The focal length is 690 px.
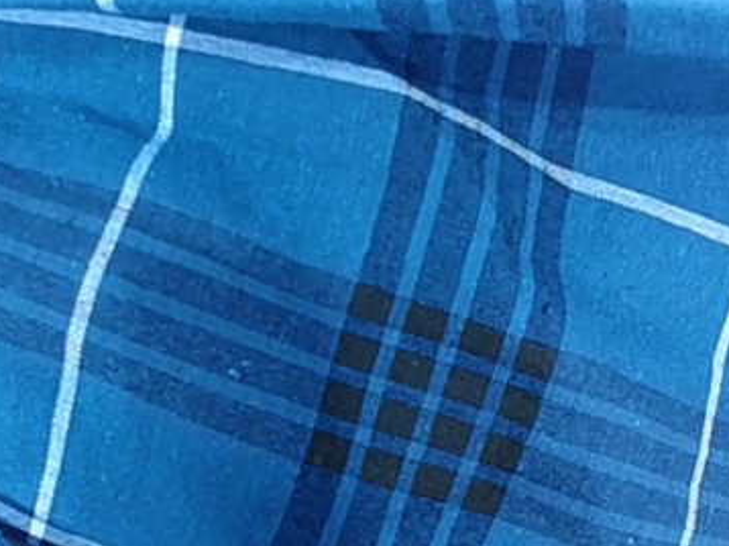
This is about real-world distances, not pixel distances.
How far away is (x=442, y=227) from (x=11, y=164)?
8.3 cm

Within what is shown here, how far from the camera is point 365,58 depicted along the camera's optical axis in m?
0.12

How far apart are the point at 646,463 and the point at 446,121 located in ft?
0.24

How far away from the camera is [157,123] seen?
0.406 feet

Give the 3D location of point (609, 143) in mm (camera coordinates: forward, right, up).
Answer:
(125, 47, 24)

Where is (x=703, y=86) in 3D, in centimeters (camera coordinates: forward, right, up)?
(12.6, 7.0, 3.7)

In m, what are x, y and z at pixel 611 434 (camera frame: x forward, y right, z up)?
(0.120, 0.046, -0.030)

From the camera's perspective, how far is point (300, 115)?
12.3 centimetres

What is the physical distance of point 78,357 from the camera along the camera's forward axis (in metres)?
0.11

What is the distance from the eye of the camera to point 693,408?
0.408 ft

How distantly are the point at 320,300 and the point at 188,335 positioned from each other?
0.02m

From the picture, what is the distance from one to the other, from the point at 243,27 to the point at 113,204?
4.0cm

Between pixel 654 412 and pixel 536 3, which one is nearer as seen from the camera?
pixel 536 3

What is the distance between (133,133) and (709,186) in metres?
0.11

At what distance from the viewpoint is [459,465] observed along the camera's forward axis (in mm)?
118

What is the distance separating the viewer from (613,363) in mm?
122

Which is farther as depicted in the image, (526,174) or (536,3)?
(526,174)

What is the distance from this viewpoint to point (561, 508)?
0.12 metres

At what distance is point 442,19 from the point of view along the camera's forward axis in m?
0.10
